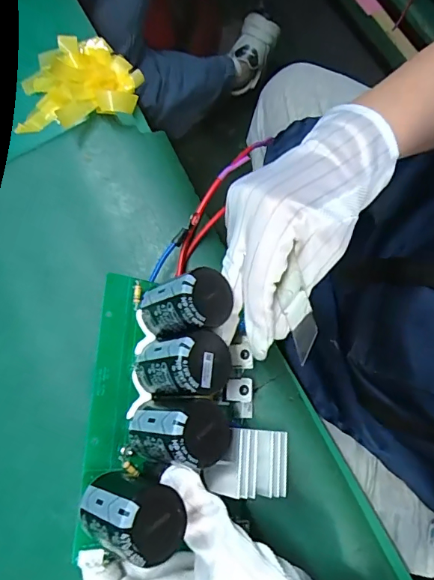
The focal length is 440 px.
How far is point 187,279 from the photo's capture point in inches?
9.56

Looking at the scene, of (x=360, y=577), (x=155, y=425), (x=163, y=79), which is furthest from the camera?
(x=163, y=79)

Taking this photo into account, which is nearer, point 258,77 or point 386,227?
point 386,227

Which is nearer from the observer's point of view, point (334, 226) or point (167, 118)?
point (334, 226)

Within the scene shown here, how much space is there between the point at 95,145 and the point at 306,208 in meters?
0.202

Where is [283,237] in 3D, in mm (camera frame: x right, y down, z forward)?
(37, -29, 247)

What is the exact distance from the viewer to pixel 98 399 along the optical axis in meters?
0.254

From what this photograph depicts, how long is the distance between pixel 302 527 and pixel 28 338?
0.774 ft

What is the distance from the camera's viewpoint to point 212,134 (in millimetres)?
1153

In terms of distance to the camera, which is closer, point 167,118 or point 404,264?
point 404,264

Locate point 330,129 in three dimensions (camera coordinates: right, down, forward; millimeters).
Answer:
(71, -100, 277)

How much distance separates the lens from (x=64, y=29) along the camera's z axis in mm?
401

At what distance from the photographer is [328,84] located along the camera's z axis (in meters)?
0.574

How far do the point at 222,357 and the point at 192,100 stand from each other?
2.458 ft

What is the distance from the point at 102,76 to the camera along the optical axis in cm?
36.8

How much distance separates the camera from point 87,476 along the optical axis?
0.244 metres

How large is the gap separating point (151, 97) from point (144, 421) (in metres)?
0.674

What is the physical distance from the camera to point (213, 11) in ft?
3.642

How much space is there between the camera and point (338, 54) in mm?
1233

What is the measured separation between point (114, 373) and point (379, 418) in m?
0.264

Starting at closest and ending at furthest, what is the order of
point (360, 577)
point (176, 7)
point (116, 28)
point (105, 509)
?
point (105, 509), point (360, 577), point (116, 28), point (176, 7)

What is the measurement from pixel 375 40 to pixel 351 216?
39.11 inches

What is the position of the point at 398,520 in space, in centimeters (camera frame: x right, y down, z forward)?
(15.9, 20.1, 38.9)
